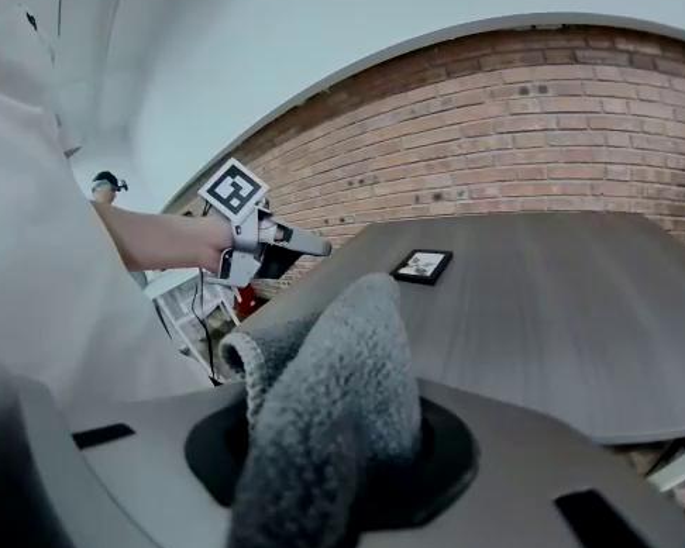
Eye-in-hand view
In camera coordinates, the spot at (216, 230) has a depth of 248 mm.
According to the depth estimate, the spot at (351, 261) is 691 mm from the camera.
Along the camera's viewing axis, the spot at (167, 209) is 2528 mm out.
